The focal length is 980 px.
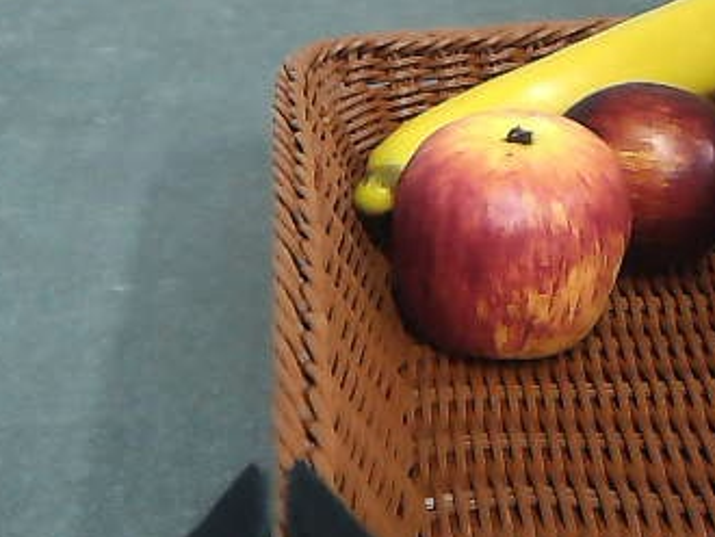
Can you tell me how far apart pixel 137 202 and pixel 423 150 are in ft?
0.521

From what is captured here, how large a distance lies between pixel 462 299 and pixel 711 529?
8.8 cm

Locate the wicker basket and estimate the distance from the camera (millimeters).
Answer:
(328, 386), 222 millimeters

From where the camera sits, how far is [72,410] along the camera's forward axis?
306mm

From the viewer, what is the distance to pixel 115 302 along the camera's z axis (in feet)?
1.159

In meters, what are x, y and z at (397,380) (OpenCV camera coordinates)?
(0.012, 0.033, 0.296)

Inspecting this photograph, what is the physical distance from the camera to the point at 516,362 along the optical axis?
12.34 inches

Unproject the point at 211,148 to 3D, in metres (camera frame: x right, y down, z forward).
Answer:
(-0.068, -0.056, 0.453)

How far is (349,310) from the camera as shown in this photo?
0.271 metres

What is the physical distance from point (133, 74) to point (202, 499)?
318 millimetres

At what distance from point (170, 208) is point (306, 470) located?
30.3 cm

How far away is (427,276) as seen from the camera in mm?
294

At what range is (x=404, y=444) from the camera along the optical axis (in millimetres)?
275

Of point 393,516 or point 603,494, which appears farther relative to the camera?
point 603,494

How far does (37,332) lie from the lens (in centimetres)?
33.7

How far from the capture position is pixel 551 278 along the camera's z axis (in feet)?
0.920

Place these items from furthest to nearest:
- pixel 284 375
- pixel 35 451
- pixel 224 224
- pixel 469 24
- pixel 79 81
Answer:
pixel 469 24 > pixel 79 81 > pixel 224 224 > pixel 35 451 > pixel 284 375

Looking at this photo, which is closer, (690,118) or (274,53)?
(690,118)
